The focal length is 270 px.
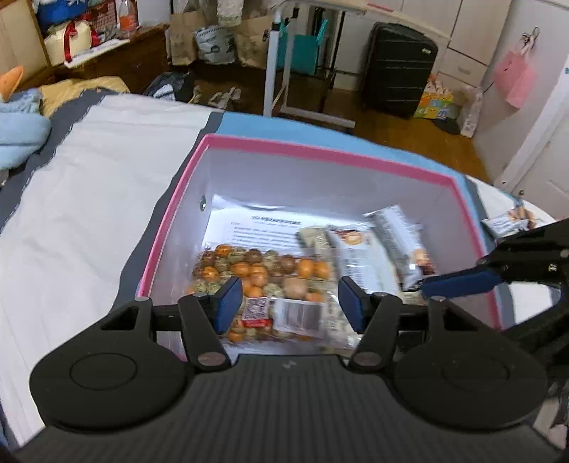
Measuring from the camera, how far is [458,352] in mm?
53

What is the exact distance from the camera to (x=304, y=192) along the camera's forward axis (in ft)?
1.016

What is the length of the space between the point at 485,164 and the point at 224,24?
1.626 m

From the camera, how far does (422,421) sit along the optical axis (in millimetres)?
36

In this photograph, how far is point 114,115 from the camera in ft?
1.498

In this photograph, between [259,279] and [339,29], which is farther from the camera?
[339,29]

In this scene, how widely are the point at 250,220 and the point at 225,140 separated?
0.351 feet

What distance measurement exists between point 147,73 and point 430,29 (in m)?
0.996

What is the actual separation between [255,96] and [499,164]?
143.3 cm

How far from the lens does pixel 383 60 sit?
1.156 meters

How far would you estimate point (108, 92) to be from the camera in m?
0.529

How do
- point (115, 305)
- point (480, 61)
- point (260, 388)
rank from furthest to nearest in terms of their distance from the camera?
point (480, 61) → point (115, 305) → point (260, 388)

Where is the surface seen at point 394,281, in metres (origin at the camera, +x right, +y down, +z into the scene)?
(0.105, 0.061, 0.246)

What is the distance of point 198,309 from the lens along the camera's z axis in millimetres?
91

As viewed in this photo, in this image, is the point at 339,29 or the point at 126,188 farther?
the point at 339,29

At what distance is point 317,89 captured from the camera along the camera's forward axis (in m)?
1.473

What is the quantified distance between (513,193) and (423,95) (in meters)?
0.808

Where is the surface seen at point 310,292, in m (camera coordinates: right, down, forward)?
(0.018, 0.060, 0.215)

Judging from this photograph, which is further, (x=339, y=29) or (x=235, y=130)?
(x=339, y=29)

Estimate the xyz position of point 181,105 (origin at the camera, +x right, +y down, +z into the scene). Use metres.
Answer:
(-0.231, -0.246, 0.503)

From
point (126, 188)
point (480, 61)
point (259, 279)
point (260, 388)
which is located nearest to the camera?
point (260, 388)

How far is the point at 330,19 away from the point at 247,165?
4.784 ft

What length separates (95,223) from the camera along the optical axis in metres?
0.306
